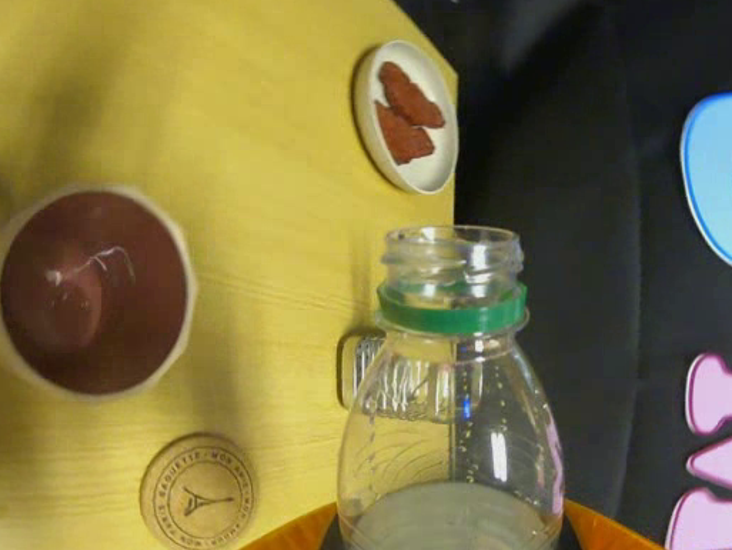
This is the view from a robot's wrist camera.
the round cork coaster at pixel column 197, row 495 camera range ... 26.8 centimeters.
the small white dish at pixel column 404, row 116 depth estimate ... 52.8 centimeters.
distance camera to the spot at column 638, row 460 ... 48.0 centimeters.
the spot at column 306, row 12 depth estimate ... 42.6 centimeters.
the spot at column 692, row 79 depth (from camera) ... 50.1 centimeters.
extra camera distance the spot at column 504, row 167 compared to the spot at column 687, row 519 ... 23.1 centimeters.
